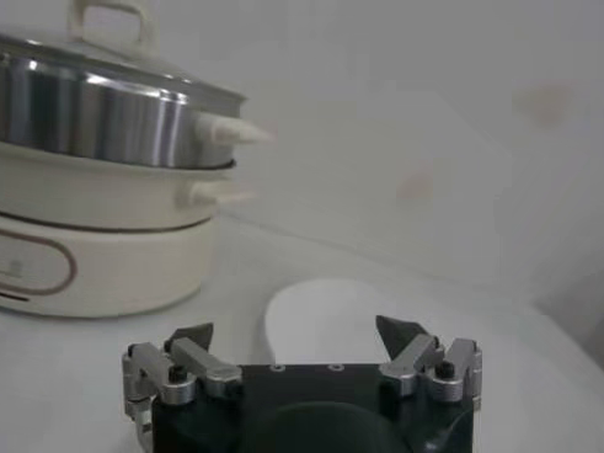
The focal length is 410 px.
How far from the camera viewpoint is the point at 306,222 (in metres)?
0.749

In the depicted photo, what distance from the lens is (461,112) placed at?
26.63 inches

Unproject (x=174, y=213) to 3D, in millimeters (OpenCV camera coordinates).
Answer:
(-115, -11, 359)

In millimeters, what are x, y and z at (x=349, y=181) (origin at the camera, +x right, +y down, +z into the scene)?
(83, -79, 723)

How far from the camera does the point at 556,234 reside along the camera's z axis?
0.701 m

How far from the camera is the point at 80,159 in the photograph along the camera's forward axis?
291 mm

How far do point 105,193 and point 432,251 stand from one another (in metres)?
0.575

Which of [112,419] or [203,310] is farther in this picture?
[203,310]

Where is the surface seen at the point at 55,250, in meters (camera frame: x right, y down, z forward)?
(-0.194, 0.019, 0.310)

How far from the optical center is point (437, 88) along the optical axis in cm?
67.3

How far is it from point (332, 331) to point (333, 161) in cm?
36.1

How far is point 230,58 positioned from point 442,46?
35.5 cm

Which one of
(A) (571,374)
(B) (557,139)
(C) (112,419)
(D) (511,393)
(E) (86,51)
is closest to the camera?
(C) (112,419)

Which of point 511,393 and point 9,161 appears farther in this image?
point 511,393

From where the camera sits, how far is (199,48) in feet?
2.386

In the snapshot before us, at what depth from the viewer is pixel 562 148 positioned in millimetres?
670

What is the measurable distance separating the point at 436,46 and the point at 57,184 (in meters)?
0.593

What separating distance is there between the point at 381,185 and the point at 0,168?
560 millimetres

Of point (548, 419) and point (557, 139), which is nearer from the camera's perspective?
point (548, 419)

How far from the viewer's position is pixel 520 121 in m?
0.669

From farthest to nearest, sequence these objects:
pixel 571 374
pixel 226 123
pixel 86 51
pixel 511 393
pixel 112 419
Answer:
pixel 571 374, pixel 511 393, pixel 226 123, pixel 86 51, pixel 112 419

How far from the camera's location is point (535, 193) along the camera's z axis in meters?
0.690

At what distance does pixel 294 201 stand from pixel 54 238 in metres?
0.475
